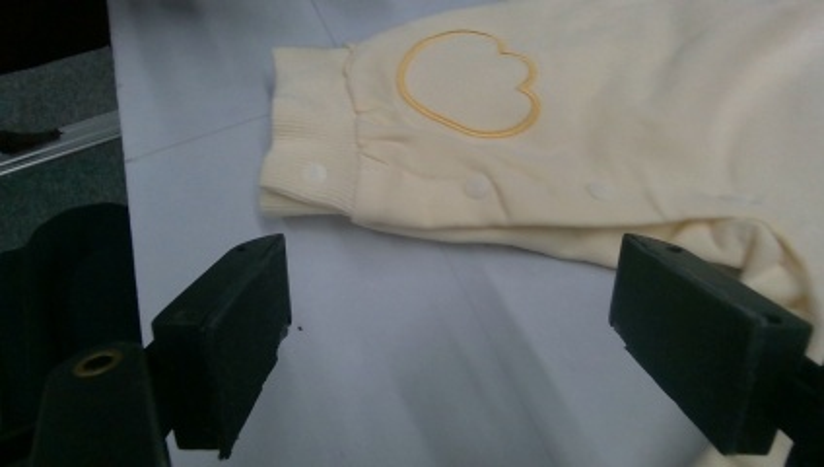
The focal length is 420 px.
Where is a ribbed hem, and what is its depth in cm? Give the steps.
Location: (309, 164)
Edges: (274, 132), (354, 132)
Span in pixels = 354 − 274 = 80 px
Actual span ≈ 2.9 cm
Distance from the camera = focal length × actual span / span in pixels = 420 × 2.9 / 80 = 15.2 cm
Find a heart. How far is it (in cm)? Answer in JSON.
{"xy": [508, 131], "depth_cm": 16.4}
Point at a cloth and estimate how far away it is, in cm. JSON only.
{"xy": [550, 125], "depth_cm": 16.6}
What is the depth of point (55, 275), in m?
0.232
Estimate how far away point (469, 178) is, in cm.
15.1
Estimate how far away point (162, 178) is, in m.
0.179
